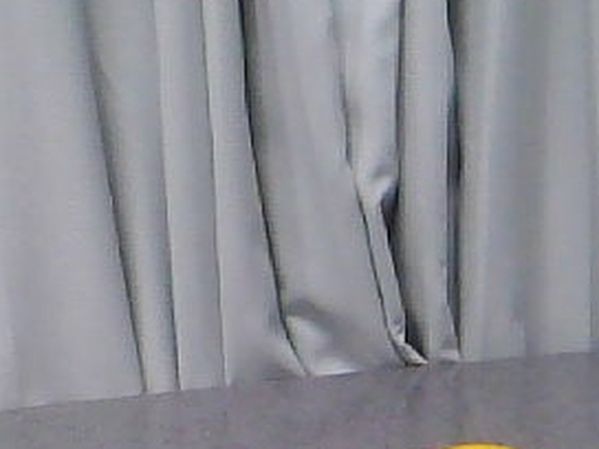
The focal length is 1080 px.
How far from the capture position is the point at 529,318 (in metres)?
0.822

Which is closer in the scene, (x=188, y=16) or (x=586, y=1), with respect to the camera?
(x=188, y=16)

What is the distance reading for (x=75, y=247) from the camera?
2.362 ft

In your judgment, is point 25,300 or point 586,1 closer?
point 25,300

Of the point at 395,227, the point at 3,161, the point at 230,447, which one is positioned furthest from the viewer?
the point at 395,227

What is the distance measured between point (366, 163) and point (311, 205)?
1.84 inches

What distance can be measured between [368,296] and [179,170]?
0.528 feet

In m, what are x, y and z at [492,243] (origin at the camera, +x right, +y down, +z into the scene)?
(0.135, 0.014, 0.781)

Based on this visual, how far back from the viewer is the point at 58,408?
2.385 ft

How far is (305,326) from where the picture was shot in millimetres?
778

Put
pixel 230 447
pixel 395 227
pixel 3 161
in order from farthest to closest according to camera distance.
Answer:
pixel 395 227
pixel 3 161
pixel 230 447

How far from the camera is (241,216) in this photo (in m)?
0.731

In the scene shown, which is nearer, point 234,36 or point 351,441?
point 351,441

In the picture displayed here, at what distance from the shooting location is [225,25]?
0.700m

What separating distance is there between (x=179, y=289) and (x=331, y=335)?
0.385 feet

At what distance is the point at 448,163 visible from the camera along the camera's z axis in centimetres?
76.5

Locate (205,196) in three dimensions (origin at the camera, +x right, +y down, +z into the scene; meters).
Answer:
(-0.063, -0.019, 0.727)

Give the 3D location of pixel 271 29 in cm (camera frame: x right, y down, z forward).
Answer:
(-1.8, -12.7, 71.6)

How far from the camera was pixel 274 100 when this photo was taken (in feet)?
2.402

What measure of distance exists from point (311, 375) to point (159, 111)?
217mm

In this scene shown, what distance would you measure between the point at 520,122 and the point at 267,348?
0.240 metres

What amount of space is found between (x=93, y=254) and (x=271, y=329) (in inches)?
5.38

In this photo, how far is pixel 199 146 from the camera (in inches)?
28.25
